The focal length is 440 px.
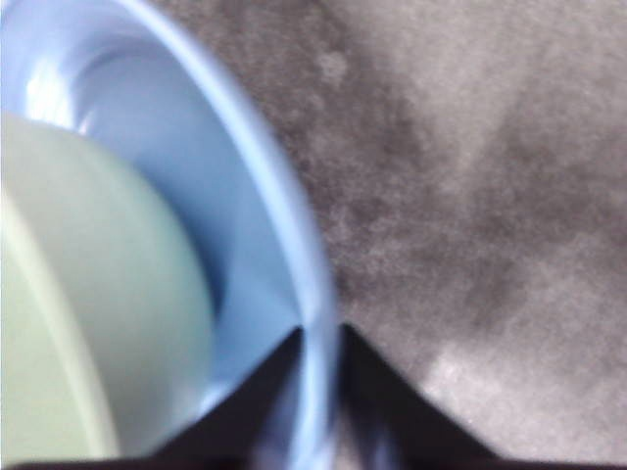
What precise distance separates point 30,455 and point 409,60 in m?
0.125

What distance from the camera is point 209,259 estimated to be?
130 millimetres

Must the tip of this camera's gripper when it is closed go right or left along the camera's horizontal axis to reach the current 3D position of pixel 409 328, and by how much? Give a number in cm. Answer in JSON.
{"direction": "right", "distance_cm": 2.4}

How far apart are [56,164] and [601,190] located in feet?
0.372

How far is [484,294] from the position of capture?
11.1cm

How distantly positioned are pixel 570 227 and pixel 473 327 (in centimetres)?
3.5

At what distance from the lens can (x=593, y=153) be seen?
0.091m

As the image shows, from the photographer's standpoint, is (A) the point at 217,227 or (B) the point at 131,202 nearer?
(B) the point at 131,202

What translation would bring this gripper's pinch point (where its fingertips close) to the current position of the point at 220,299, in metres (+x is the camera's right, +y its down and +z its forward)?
(-0.031, -0.010, 0.008)

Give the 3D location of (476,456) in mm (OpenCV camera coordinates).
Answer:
(23, 33, 66)

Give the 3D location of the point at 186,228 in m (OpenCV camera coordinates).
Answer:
(-0.040, -0.001, 0.131)

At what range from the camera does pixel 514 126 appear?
0.320 feet

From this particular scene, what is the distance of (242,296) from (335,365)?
37mm

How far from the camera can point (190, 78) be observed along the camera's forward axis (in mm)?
117

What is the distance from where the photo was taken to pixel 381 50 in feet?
0.357

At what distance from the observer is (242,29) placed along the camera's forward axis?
0.128 meters

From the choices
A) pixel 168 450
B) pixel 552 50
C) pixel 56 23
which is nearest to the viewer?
pixel 168 450

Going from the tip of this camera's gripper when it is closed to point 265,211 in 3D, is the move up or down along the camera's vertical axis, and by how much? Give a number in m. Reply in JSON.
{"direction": "up", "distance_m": 0.036}

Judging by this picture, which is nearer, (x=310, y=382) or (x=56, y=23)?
(x=310, y=382)

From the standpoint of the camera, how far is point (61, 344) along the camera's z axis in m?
0.083

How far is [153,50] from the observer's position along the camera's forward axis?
0.399ft

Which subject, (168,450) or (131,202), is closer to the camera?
(168,450)

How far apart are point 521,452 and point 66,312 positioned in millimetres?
114

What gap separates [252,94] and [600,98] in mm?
89

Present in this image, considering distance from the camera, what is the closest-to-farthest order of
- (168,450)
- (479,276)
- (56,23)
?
(168,450) < (479,276) < (56,23)

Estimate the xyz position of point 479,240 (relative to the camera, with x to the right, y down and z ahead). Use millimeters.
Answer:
(39, 2, 108)

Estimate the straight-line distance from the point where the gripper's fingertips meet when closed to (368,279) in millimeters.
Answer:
21
